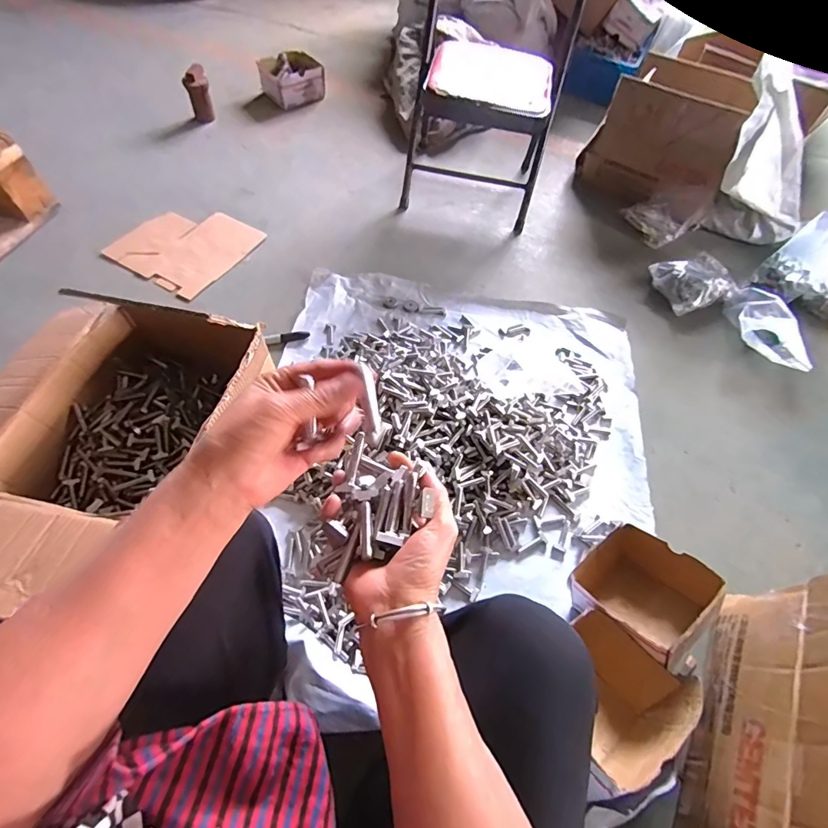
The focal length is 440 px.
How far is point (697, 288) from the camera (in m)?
1.00
